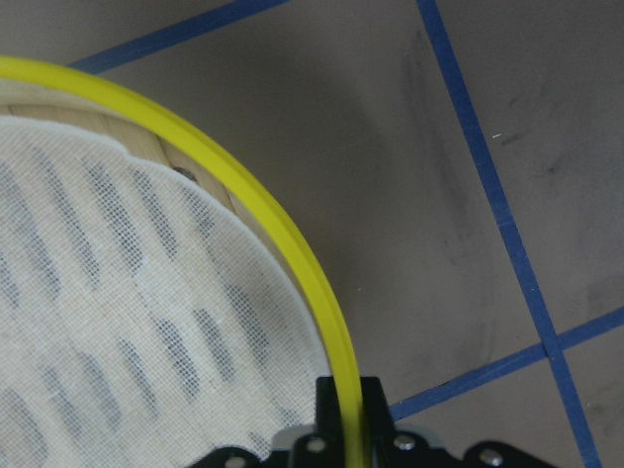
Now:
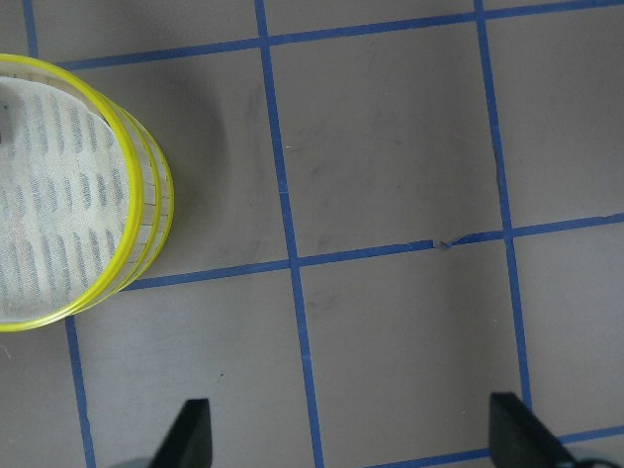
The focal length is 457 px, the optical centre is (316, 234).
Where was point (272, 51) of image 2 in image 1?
out of view
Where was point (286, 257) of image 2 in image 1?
[536, 340]
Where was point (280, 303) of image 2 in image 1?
[543, 423]
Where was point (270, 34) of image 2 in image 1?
out of view
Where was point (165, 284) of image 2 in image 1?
hidden
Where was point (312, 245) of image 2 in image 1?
[579, 306]
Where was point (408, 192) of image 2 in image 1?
out of view
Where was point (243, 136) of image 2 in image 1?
[410, 136]
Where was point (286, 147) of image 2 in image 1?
[492, 138]
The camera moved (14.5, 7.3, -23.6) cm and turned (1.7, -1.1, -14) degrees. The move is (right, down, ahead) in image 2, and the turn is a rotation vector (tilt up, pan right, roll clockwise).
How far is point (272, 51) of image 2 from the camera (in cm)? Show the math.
Same point in image 1: out of view, so can't triangulate
Estimated depth ~ 48.8 cm
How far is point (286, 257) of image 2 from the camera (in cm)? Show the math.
Same point in image 1: (536, 340)
Lens distortion: small
With the camera's turn undone = (536, 340) rotated by (-1.7, 1.1, 14) degrees = (514, 408)
Shift in x = 514 - 286 = 228 px
Pixels from centre = 514 - 316 = 198 px
Depth = (focal length * move right - pixels from centre * move ahead) / shift = (457 * 14.5 - 198 * (-23.6)) / 228 = (6626.5 - (-4672.8)) / 228 = 11299.3 / 228 = 49.6 cm
